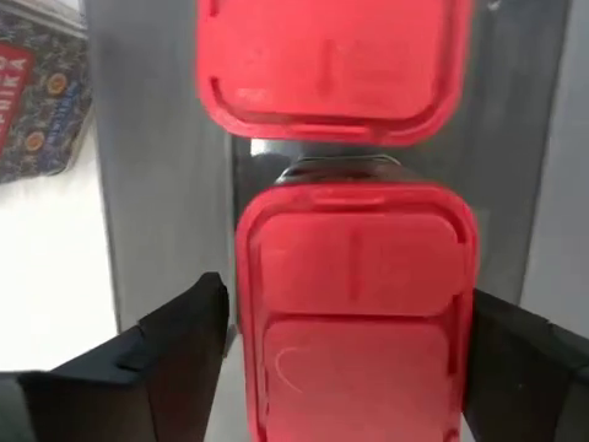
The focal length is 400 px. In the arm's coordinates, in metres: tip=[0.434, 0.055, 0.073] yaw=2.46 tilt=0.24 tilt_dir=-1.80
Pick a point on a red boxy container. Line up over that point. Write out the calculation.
Red boxy container: pixel (354, 307)
Where the gripper would land: (326, 295)
Error right in the picture: about 0.007 m
Error up in the picture: about 0.008 m (measured in the arm's xy plane; from this camera angle, the point appears below the landing spot)
Picture right, in the arm's axes = (cos(yaw), sin(yaw)) = (cos(2.46), sin(2.46)) = (-0.777, 0.630)
Picture up, in the arm's axes = (-sin(yaw), cos(yaw)) = (-0.630, -0.777)
Move = error right * picture right + error up * picture up = 0.007 * (-0.777, 0.630) + 0.008 * (-0.630, -0.777) = (-0.010, -0.002) m
Goal = tip + move = (0.434, 0.055) + (-0.010, -0.002) = (0.424, 0.053) m
Distance to move = sqrt((-0.010)^2 + (-0.002)^2) = 0.010 m
Lined up already (within 0.02 m)? 0.010 < 0.02, so yes
